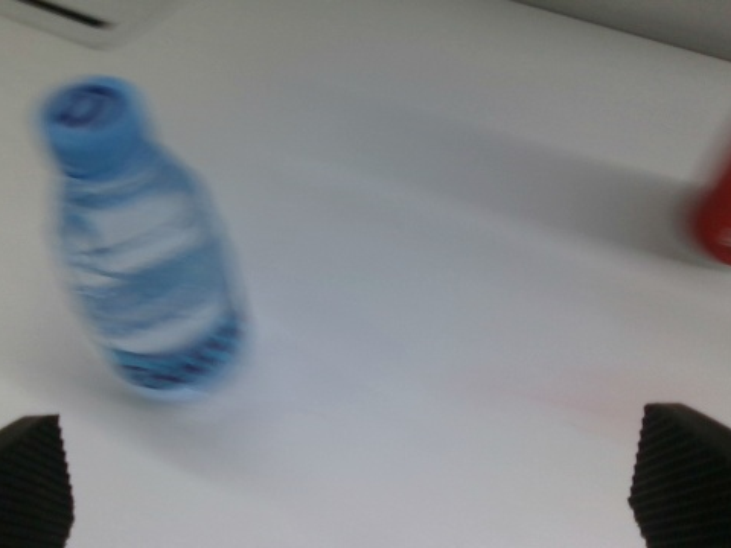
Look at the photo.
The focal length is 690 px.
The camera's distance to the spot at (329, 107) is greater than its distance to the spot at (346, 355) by 10.0 cm.
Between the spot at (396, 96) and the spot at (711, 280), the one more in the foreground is the spot at (711, 280).
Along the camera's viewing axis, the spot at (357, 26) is 48.6 cm out.
